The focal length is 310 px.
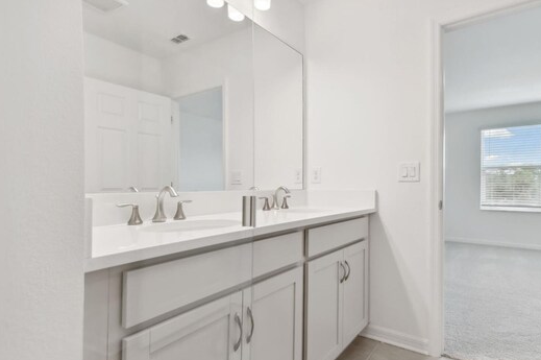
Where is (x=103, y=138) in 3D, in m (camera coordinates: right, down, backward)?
(-0.53, -0.13, -1.01)

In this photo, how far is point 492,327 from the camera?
1989mm

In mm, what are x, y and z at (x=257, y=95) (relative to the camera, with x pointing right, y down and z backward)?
(-75, -538, -1970)

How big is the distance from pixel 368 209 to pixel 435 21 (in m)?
1.17

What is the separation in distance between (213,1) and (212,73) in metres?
0.42

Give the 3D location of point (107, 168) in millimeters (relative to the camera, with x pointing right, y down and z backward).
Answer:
(-524, -37, -1032)

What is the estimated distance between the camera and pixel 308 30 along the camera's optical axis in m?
2.33

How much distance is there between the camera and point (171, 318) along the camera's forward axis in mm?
800

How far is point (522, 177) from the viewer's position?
4.66 metres

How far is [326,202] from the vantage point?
7.08 ft

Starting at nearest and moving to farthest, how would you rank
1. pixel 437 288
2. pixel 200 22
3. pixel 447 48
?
pixel 200 22 < pixel 437 288 < pixel 447 48

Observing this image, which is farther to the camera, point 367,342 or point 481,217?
point 481,217

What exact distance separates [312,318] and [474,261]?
3.53 metres

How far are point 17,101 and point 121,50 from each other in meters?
0.67

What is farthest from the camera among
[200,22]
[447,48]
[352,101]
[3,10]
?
[447,48]

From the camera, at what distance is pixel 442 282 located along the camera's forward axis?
5.66 ft

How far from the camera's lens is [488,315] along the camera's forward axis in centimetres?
217

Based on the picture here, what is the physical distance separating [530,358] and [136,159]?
7.33ft

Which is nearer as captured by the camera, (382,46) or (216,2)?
(216,2)

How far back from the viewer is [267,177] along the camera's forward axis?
2.04 meters

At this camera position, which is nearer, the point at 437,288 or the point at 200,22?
the point at 200,22

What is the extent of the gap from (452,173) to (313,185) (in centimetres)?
425

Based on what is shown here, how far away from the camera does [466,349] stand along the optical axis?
1729mm
